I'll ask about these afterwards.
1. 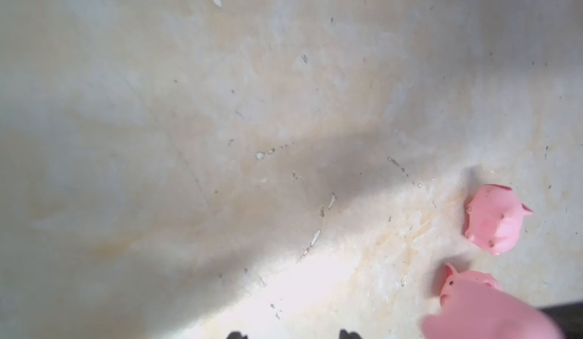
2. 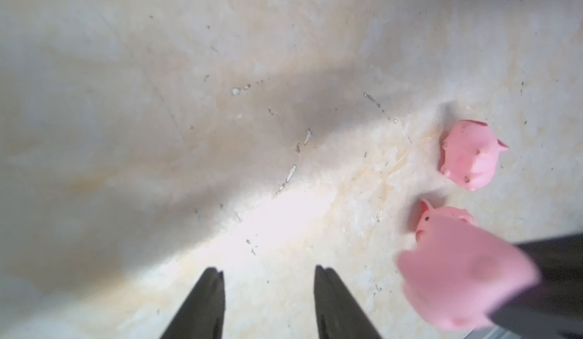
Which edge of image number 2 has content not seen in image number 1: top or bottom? bottom
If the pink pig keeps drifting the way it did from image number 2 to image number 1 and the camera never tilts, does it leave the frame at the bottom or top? bottom
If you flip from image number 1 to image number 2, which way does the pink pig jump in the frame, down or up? up
